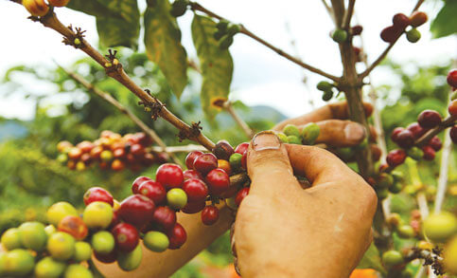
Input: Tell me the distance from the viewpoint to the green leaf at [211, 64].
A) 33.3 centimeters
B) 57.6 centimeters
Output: A
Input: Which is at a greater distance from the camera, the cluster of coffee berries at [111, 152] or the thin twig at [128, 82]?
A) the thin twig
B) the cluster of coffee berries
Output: B
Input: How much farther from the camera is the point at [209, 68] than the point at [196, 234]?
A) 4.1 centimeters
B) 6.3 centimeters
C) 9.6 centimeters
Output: B
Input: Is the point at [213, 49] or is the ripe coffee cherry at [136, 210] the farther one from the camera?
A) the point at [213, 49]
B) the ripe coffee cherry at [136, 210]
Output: A
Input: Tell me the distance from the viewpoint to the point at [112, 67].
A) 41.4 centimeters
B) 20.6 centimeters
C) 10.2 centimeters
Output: B
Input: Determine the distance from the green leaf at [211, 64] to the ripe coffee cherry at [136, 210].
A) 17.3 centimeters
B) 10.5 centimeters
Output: A
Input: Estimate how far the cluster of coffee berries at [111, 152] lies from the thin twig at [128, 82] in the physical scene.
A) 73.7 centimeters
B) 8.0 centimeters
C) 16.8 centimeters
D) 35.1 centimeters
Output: C
